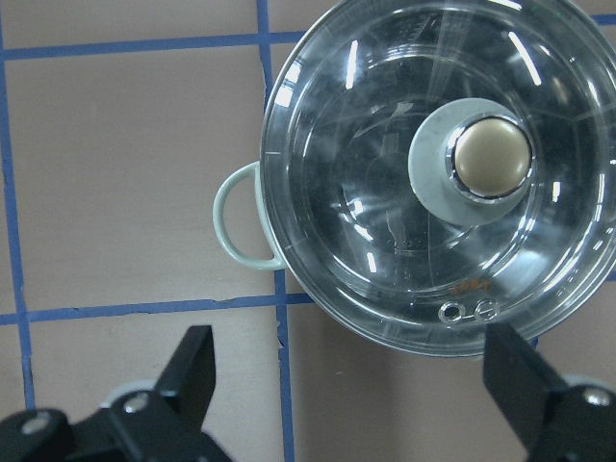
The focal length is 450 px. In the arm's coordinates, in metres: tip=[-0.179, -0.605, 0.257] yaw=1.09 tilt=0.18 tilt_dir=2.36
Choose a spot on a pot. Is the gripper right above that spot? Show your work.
Pot: pixel (435, 170)
Going straight down, the gripper lands at: (328, 283)
Error right in the image ~ 0.055 m
Error up in the image ~ 0.066 m
Image right, in the arm's axes = (cos(yaw), sin(yaw)) = (cos(1.09), sin(1.09)) = (0.462, 0.887)
Image up, in the arm's axes = (-sin(yaw), cos(yaw)) = (-0.887, 0.462)
Move = error right * image right + error up * image up = 0.055 * (0.462, 0.887) + 0.066 * (-0.887, 0.462) = (-0.033, 0.079) m
Target = tip + move = (-0.179, -0.605) + (-0.033, 0.079) = (-0.212, -0.526) m
Distance to move = sqrt((-0.033)**2 + 0.079**2) = 0.086 m
Lined up (within 0.02 m)? 0.086 >= 0.02, so no
